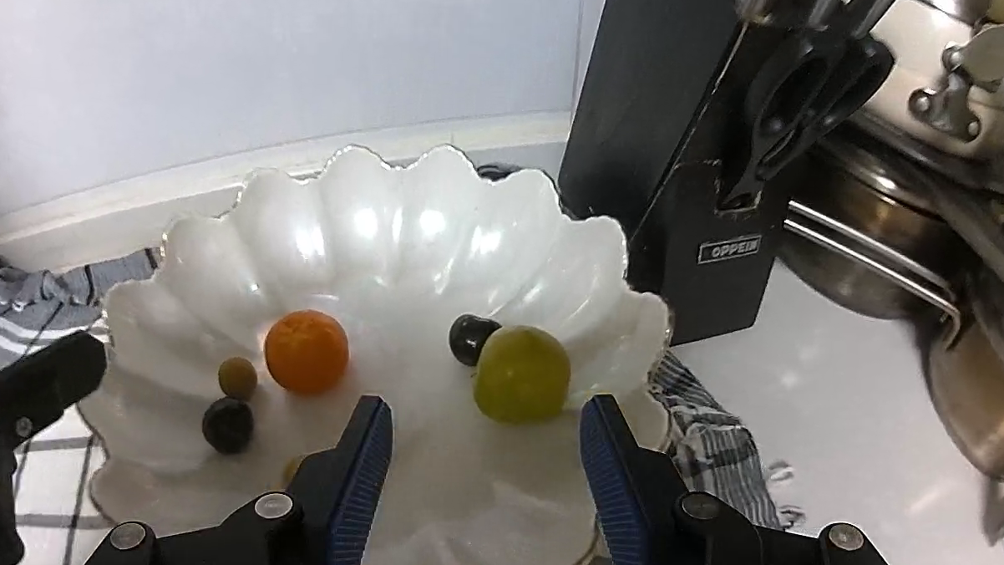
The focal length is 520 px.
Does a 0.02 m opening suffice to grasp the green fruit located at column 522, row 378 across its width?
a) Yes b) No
b
